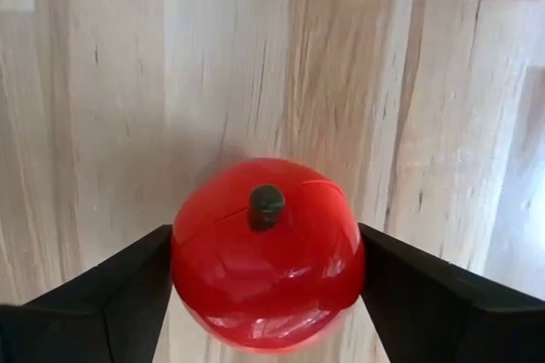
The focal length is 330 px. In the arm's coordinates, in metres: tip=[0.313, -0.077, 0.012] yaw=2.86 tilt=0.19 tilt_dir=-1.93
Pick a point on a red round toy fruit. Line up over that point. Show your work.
Red round toy fruit: pixel (265, 251)
Where the gripper would land: (266, 238)
Error right in the picture: about -0.004 m
Error up in the picture: about 0.006 m (as if seen from straight overhead; perspective puts the point's pixel below the landing spot)
Picture right, in the arm's axes = (cos(yaw), sin(yaw)) = (cos(2.86), sin(2.86)) = (-0.961, 0.278)
Picture up, in the arm's axes = (-sin(yaw), cos(yaw)) = (-0.278, -0.961)
Move = error right * picture right + error up * picture up = -0.004 * (-0.961, 0.278) + 0.006 * (-0.278, -0.961) = (0.002, -0.007) m
Goal = tip + move = (0.313, -0.077) + (0.002, -0.007) = (0.315, -0.084) m
Distance to move = sqrt(0.002^2 + (-0.007)^2) = 0.007 m
Lined up before the move (within 0.02 m)? 0.007 < 0.02, so yes
